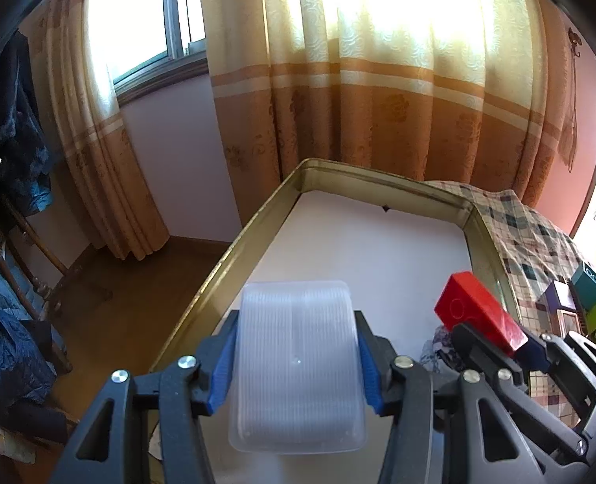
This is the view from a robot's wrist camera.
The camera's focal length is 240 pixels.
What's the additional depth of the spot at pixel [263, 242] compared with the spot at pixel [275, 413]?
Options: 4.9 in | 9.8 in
4.9 in

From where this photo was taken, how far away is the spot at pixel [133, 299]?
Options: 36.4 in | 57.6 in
36.4 in

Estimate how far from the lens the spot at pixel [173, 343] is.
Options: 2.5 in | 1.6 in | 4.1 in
4.1 in

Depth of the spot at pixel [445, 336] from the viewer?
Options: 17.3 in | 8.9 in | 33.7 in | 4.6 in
4.6 in

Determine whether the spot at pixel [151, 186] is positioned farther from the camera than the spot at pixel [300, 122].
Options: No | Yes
Yes

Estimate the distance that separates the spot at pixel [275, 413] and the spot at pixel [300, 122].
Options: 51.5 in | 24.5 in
24.5 in

